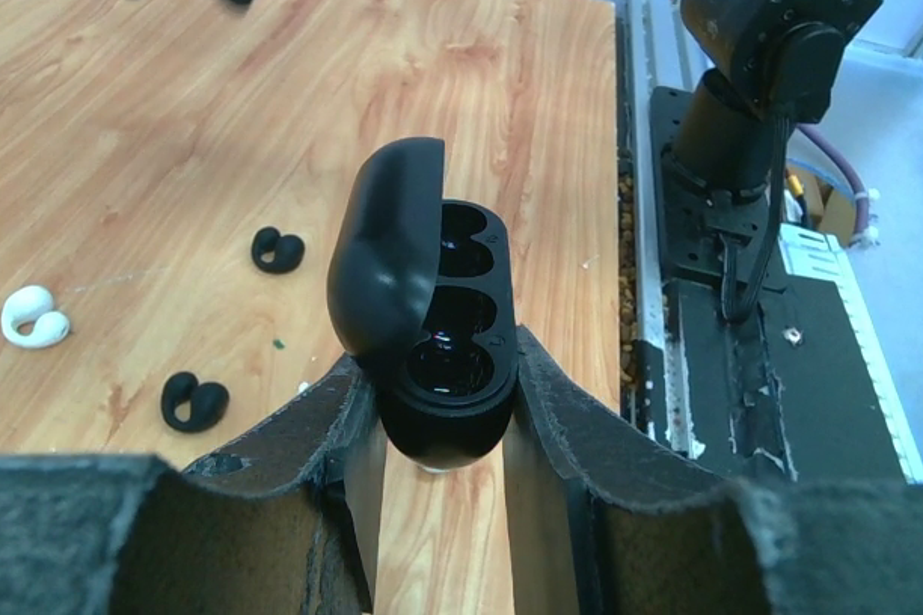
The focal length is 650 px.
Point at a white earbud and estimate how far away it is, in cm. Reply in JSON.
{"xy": [29, 306], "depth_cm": 26.6}
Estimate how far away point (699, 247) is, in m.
0.37
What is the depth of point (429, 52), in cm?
49.1
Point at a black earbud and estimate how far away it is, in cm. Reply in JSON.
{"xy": [207, 394], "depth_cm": 25.2}
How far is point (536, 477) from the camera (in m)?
0.10
